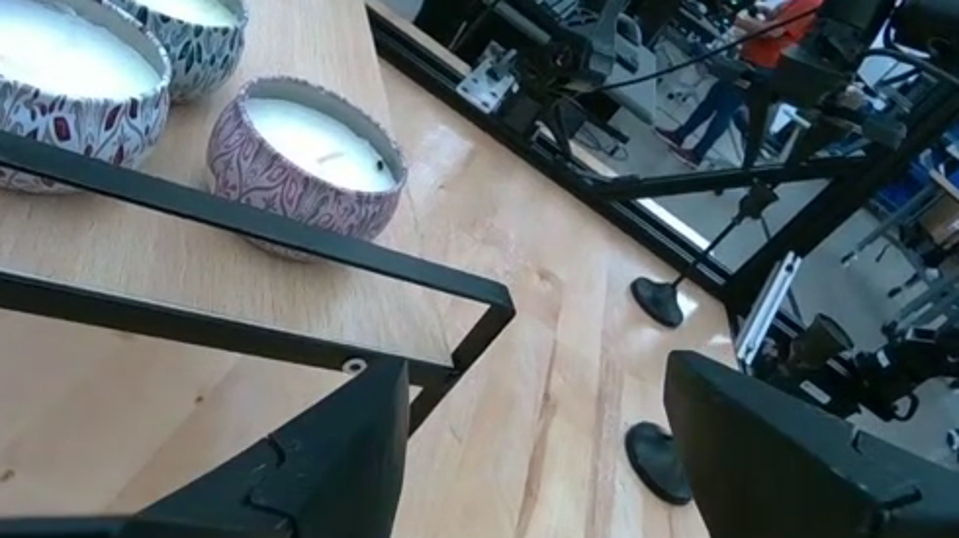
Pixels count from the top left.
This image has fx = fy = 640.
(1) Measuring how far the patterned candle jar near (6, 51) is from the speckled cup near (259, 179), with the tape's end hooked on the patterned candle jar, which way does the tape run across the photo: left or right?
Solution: right
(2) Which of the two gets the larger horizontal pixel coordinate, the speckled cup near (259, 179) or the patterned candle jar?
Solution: the speckled cup
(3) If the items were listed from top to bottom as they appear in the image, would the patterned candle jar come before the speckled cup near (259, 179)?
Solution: yes
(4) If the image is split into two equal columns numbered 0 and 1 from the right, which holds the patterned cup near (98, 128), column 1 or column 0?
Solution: column 1
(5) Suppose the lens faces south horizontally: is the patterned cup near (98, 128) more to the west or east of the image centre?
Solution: east
